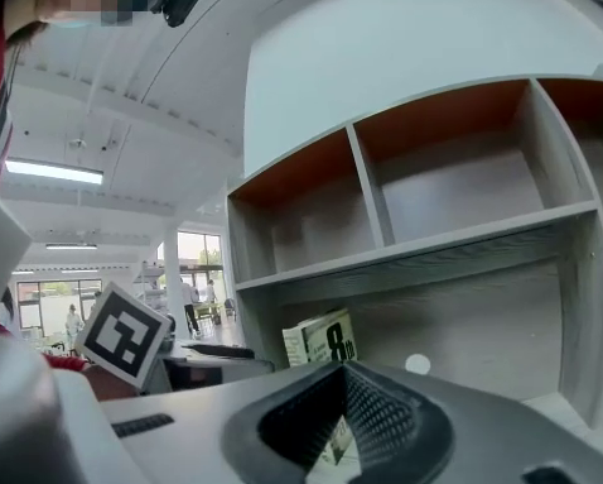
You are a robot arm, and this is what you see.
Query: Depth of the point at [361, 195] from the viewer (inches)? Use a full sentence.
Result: The point at [361, 195] is at a depth of 15.1 in.
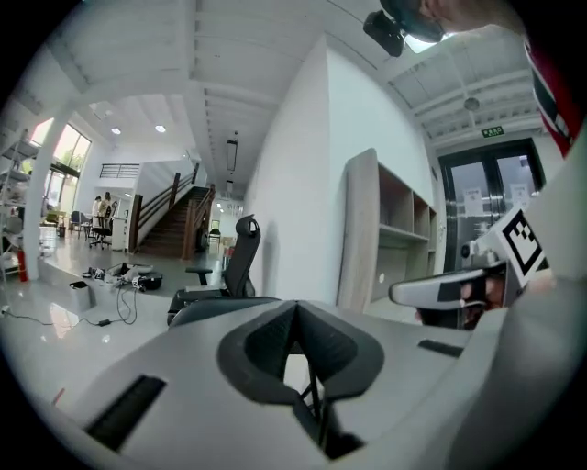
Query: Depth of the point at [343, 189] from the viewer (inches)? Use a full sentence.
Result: The point at [343, 189] is at a depth of 18.9 in.
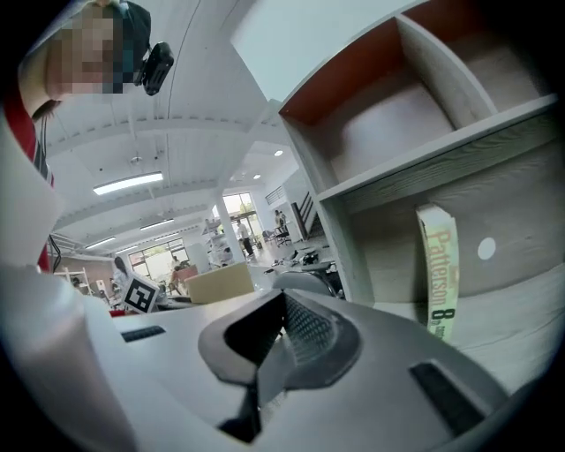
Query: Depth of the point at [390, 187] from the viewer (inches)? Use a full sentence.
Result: The point at [390, 187] is at a depth of 9.1 in.
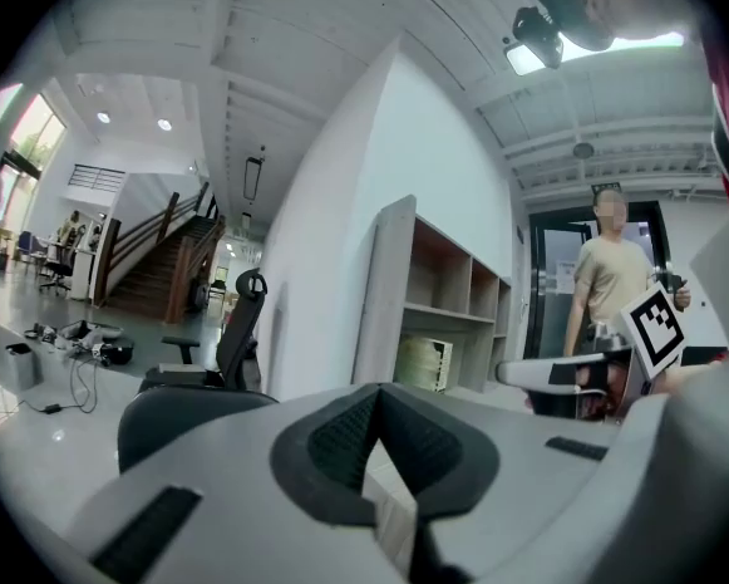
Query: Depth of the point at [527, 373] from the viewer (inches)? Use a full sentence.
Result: The point at [527, 373] is at a depth of 5.1 in.
